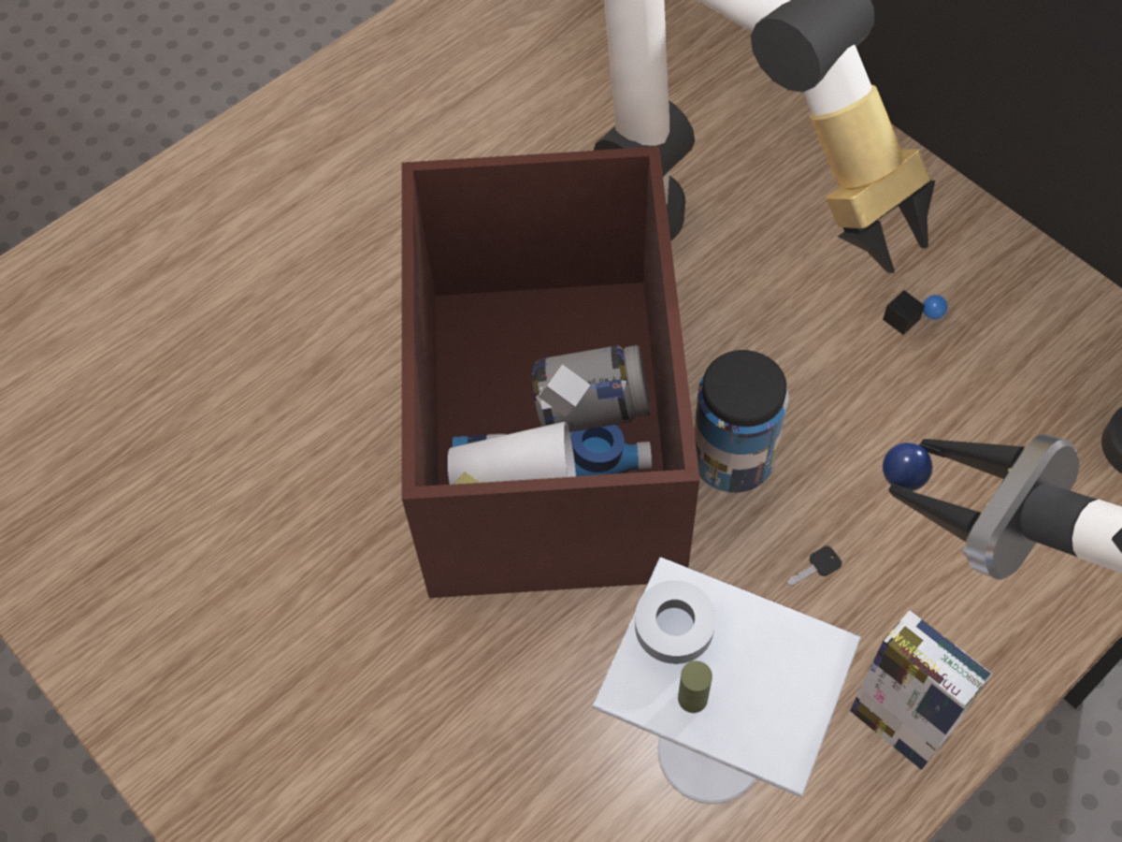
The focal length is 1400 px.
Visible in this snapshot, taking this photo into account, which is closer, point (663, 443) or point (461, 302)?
point (663, 443)

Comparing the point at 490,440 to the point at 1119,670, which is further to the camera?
the point at 1119,670

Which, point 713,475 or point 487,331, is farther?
point 487,331

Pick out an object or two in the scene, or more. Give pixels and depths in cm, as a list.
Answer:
- jar [605, 391]: 134.0 cm
- box [917, 689]: 119.2 cm

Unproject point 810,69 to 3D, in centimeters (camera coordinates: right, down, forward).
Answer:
(22.1, -31.1, 123.8)

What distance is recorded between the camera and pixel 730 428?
52.93 inches

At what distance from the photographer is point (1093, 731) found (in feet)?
7.329

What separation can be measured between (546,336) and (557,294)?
0.058 m

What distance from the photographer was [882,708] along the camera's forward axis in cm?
127.6

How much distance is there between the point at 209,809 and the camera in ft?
4.285

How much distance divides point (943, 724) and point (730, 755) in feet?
0.733

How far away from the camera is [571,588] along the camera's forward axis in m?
1.407

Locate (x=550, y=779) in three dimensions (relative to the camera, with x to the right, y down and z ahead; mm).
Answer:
(-10, 336, 1312)

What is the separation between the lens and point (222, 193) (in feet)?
5.499

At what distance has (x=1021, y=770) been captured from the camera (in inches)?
86.83

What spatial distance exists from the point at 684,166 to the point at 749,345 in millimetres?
263

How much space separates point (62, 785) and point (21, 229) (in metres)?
1.154

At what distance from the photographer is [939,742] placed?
1234 millimetres
